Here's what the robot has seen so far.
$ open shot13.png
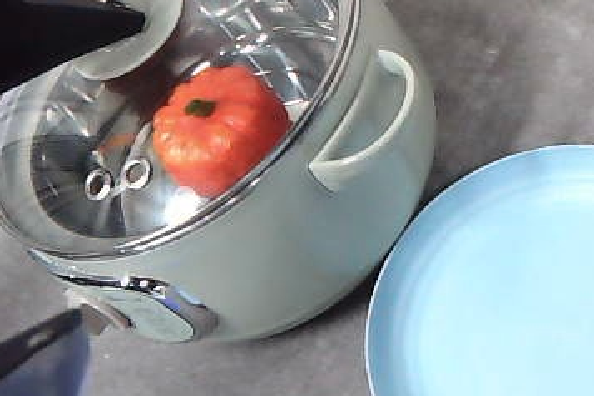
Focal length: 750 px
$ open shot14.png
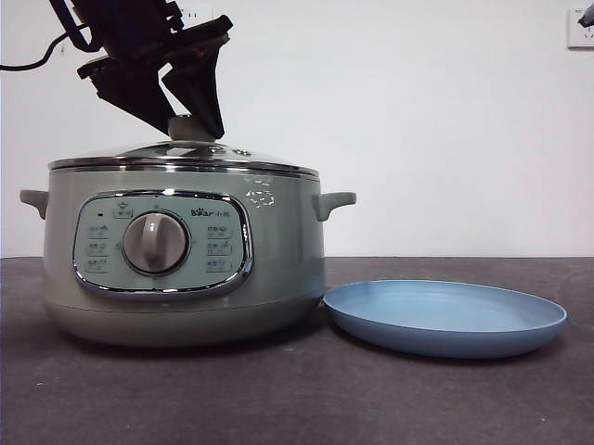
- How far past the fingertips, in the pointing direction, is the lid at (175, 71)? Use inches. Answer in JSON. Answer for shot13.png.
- {"result_in": 14.8}
